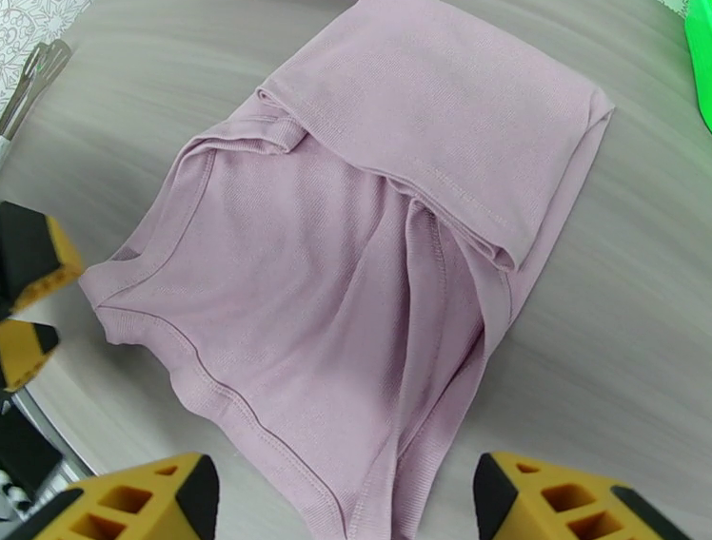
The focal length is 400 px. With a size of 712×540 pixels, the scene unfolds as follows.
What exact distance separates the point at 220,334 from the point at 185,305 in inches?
1.30

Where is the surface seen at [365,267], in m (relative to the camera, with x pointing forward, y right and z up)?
(0.232, 0.005, 0.001)

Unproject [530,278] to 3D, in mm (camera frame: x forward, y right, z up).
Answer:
(218, 102, -4)

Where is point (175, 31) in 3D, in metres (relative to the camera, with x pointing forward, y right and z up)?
(0.323, -0.185, 0.247)

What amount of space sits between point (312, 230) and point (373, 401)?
0.107 meters

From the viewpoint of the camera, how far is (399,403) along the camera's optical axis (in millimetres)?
206

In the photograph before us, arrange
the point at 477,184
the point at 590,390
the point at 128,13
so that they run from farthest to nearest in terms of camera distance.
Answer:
1. the point at 128,13
2. the point at 477,184
3. the point at 590,390

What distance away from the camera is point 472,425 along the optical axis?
7.99 inches

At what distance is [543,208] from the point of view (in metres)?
0.226

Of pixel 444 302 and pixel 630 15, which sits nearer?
pixel 444 302

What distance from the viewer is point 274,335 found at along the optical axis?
9.07 inches

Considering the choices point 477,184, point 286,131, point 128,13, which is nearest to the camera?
point 477,184

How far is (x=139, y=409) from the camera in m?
0.230

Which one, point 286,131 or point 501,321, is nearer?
point 501,321

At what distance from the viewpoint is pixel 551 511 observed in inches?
2.28

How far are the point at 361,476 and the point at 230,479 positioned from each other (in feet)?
0.266

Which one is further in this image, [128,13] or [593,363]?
[128,13]

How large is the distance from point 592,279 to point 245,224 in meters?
0.222

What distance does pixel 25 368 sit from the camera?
0.192 metres

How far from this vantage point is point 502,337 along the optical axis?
0.213 meters

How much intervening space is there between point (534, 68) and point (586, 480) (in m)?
0.290

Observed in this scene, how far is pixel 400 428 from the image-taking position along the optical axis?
20.4 cm

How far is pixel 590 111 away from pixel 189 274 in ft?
1.014
